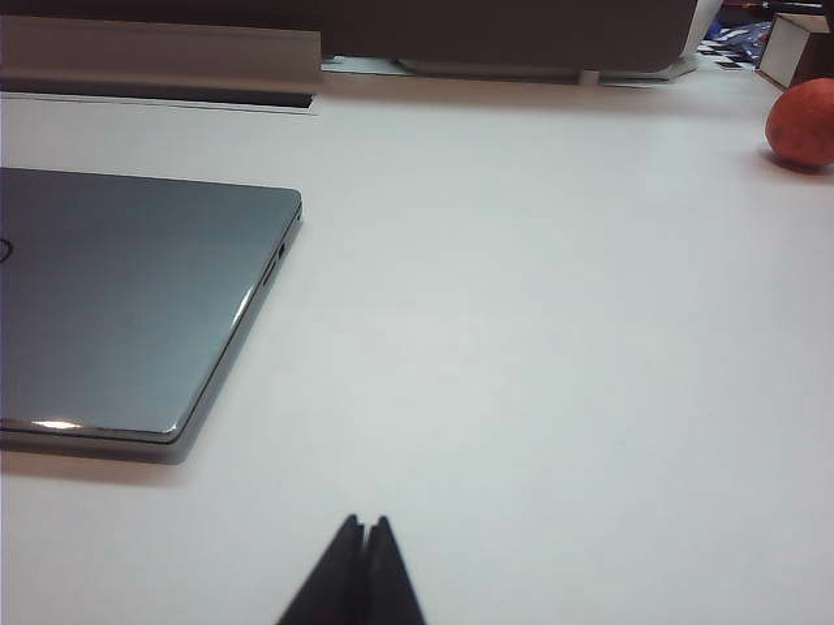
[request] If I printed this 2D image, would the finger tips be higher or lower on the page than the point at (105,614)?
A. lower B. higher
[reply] B
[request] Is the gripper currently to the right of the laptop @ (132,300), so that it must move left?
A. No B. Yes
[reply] B
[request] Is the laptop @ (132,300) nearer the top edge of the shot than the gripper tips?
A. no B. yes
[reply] B
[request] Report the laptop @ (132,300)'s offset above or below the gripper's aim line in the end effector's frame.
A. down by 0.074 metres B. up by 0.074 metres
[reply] A
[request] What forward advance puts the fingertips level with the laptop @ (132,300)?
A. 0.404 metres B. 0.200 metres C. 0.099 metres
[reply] B
